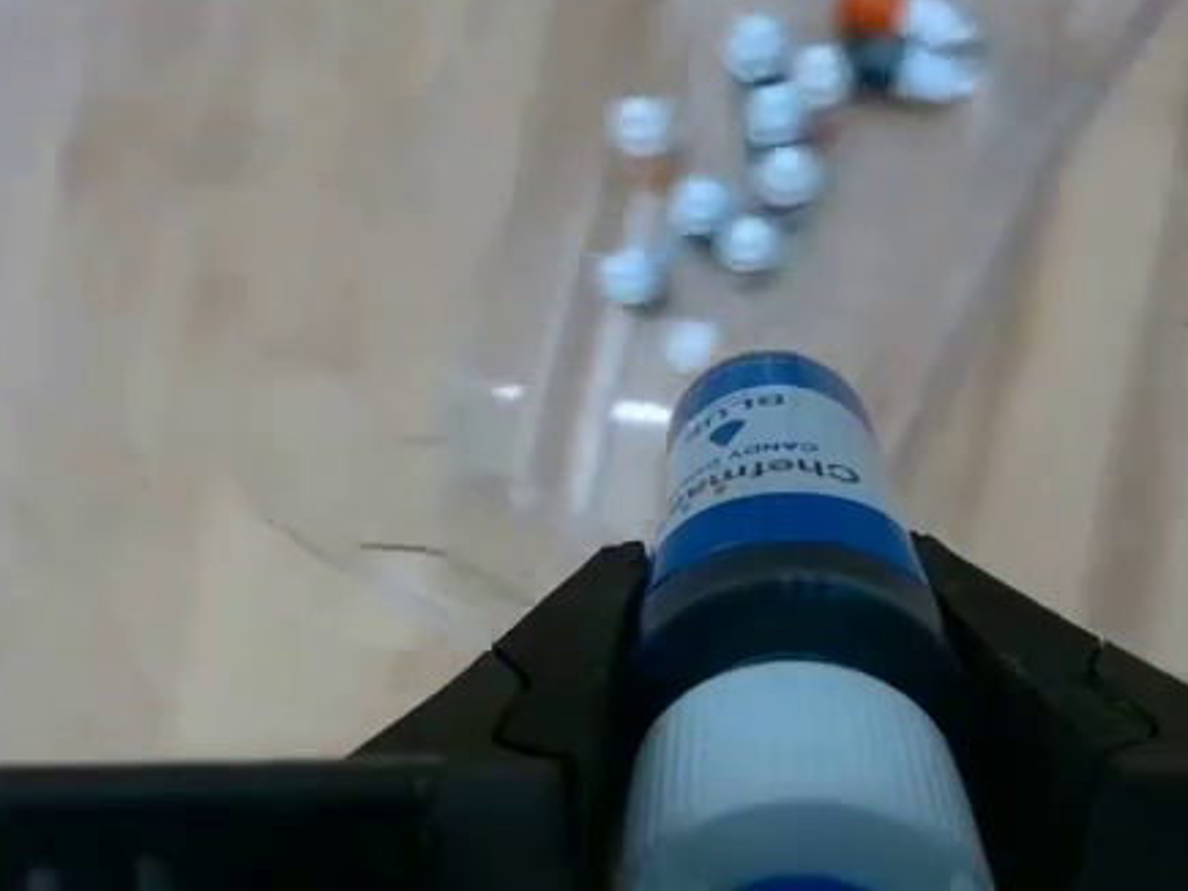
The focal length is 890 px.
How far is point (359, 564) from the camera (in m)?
0.339
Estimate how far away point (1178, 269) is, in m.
0.305
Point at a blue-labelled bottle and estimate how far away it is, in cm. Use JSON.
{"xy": [796, 785], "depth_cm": 6.1}
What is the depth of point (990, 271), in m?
0.312
